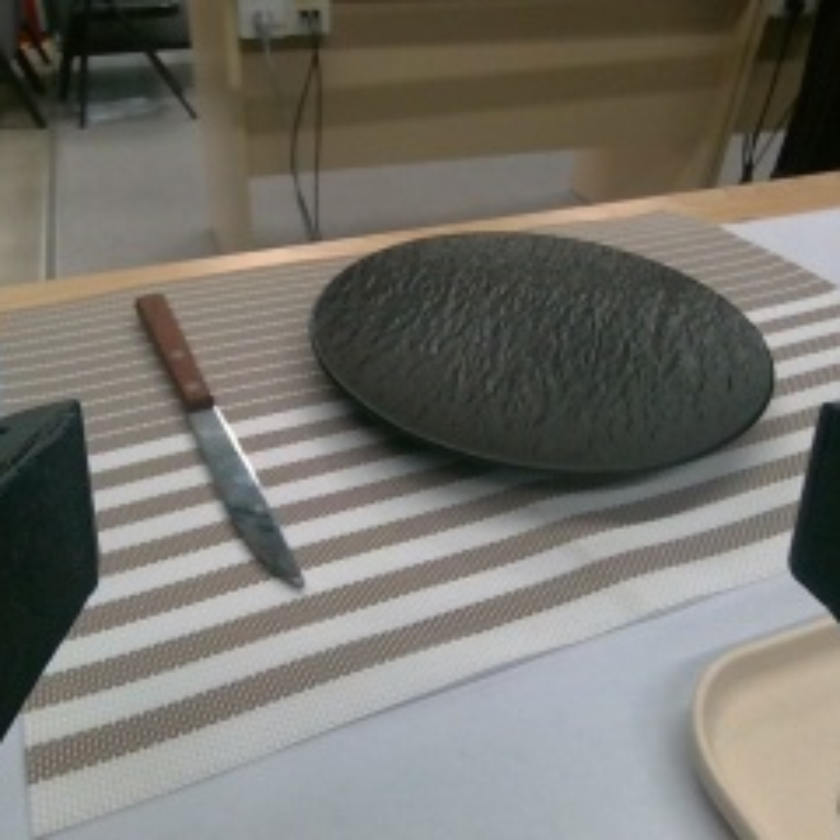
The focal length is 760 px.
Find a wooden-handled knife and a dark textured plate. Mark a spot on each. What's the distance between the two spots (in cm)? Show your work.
Wooden-handled knife: pixel (222, 435), depth ≈ 31.5 cm
Dark textured plate: pixel (540, 344), depth ≈ 37.0 cm
Difference across the image ≈ 15.1 cm
Depth difference = 37.0 - 31.5 = 5.5 cm
Distance = √(difference across the image² + depth difference²) = √(15.1² + 5.5²) = 16.1 cm
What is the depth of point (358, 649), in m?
0.24
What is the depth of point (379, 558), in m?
0.27
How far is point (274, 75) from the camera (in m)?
1.47
